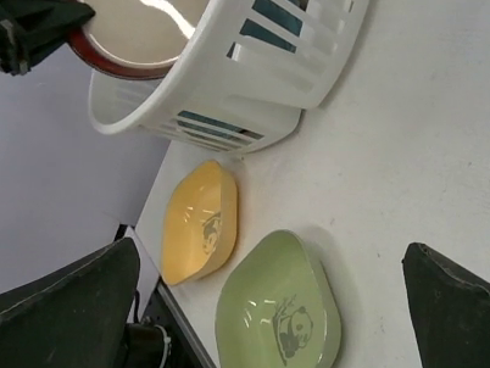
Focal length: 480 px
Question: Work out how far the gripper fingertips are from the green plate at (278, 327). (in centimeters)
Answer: approx. 31.6 cm

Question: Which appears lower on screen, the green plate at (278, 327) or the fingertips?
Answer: the green plate at (278, 327)

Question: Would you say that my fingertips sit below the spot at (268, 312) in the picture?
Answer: no

